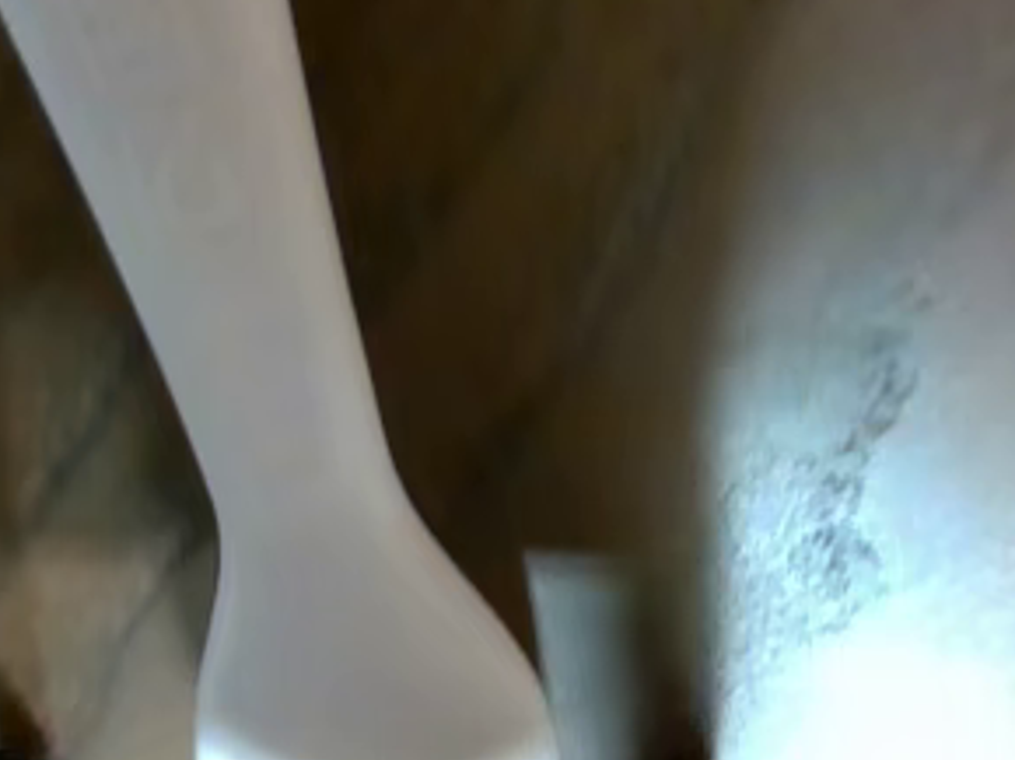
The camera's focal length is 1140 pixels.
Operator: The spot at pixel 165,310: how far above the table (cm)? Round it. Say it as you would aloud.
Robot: zero centimetres
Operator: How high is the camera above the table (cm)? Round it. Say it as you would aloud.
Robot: seven centimetres
